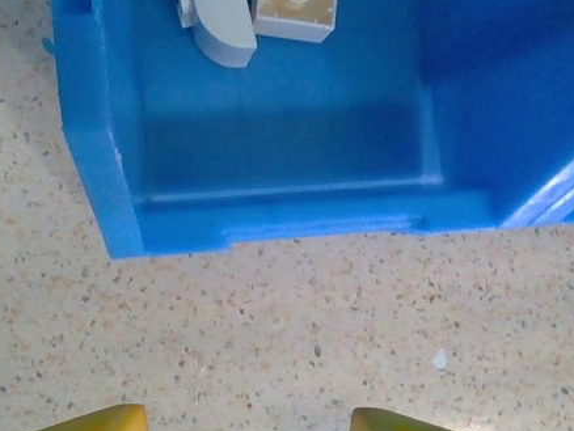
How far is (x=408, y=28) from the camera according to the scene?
24.0 cm

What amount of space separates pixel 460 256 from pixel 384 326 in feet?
0.167

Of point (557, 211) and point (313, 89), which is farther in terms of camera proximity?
point (313, 89)

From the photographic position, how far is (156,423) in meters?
0.226

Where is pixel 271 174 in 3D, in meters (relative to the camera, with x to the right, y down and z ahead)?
(-0.007, -0.018, 0.231)

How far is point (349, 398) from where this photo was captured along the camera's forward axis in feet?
0.807

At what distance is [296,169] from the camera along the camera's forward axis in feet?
0.764

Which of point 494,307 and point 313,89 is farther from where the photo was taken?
point 494,307

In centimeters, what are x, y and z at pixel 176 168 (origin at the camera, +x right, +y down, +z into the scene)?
(-4.9, -2.1, 22.2)

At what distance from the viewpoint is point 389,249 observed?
9.73 inches

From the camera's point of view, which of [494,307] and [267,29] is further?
[494,307]

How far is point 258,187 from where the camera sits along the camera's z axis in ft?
0.754

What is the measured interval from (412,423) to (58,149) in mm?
186

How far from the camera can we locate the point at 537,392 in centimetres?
26.9

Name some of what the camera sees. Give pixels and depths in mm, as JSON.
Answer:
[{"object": "grey-white brick", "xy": [216, 5], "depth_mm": 191}]

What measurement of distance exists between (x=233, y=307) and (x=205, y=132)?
0.260 ft

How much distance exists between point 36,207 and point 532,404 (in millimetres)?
262

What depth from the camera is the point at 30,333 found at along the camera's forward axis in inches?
8.34
